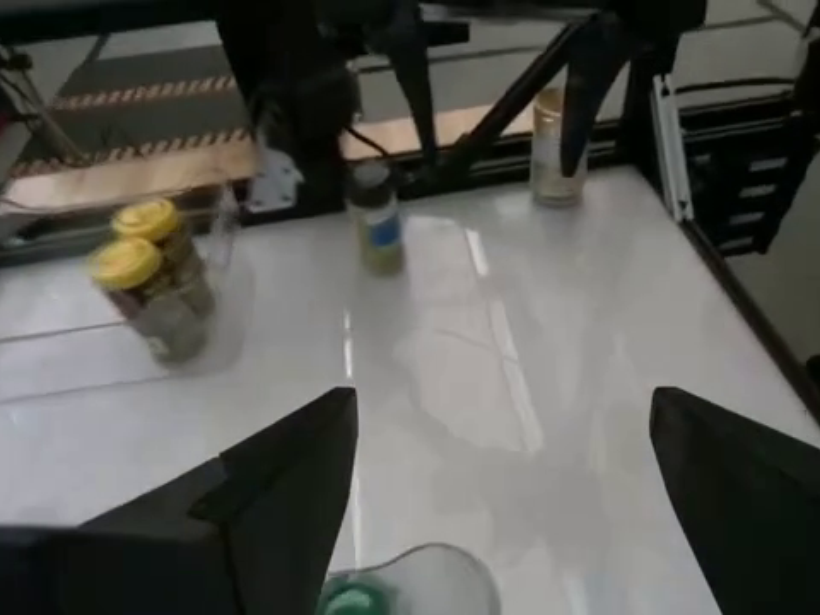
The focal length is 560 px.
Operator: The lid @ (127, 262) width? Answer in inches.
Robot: Around 2.0 inches.
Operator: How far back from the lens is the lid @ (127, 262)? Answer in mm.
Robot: Around 416 millimetres.
